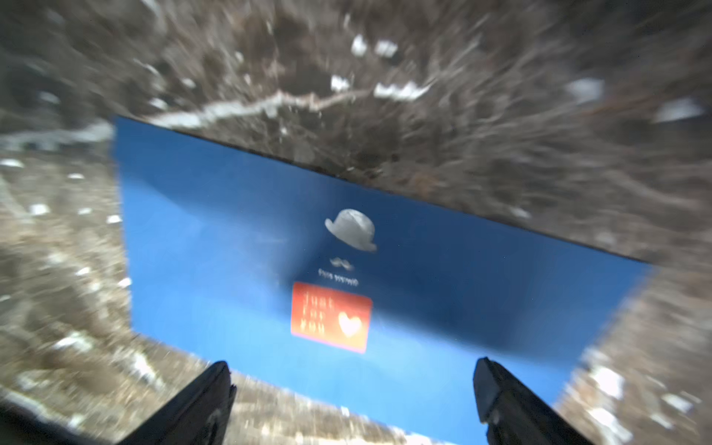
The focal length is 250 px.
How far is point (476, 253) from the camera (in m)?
0.100
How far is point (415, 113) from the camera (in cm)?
8.9
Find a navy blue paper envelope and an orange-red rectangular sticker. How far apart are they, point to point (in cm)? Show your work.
Navy blue paper envelope: at (243, 229), depth ~ 11.3 cm
Orange-red rectangular sticker: at (330, 312), depth ~ 11.8 cm
Gap in the image plane ~ 5.3 cm
Depth gap = 11.8 - 11.3 = 0.5 cm
Distance = sqrt(gap in the image plane**2 + depth gap**2) = sqrt(5.3**2 + 0.5**2) = 5.3 cm
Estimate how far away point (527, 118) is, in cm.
8.5
